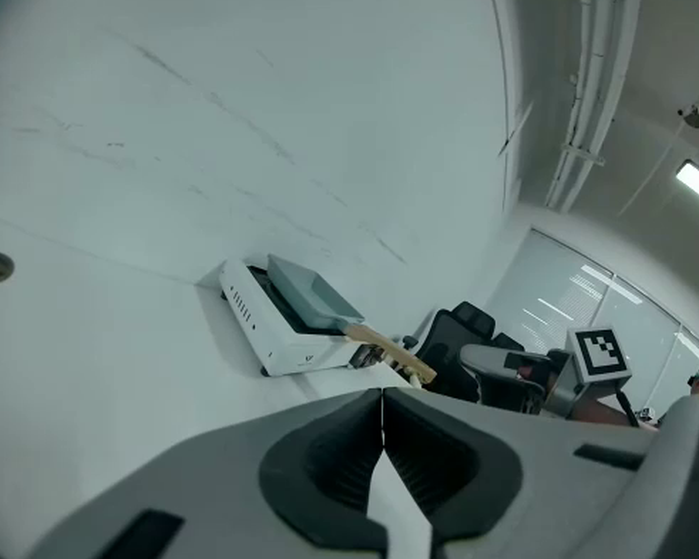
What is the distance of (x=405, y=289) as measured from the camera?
106.2 centimetres

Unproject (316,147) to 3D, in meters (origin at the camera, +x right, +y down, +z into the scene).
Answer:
(-0.076, -0.286, 0.429)

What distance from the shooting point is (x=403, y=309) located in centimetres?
118.1

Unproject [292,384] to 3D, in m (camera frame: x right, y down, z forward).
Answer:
(-0.096, 0.171, 0.328)

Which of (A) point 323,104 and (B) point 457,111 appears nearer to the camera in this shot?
(A) point 323,104

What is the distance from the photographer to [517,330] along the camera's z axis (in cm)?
178.6

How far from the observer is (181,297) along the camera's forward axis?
352 mm

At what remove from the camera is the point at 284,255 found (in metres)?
0.52

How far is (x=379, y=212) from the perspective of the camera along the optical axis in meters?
0.66

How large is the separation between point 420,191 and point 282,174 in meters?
0.53

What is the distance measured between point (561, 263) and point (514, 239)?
1.867ft

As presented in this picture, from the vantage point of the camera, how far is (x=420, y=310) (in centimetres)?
139.5

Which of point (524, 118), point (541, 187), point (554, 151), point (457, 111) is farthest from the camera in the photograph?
point (541, 187)

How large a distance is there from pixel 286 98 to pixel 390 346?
1.613 ft

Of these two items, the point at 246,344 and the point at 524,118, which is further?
the point at 524,118

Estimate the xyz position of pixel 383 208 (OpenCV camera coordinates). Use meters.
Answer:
(0.106, -0.230, 0.666)

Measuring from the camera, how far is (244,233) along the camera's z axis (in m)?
0.43

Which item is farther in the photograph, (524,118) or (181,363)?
(524,118)

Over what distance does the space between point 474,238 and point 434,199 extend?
814 millimetres

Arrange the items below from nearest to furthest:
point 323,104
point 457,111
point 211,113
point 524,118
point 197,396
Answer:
point 197,396 → point 211,113 → point 323,104 → point 457,111 → point 524,118

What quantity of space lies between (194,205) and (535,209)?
274.9 cm

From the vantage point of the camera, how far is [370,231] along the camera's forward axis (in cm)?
68.2

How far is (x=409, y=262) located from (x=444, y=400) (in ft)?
2.99
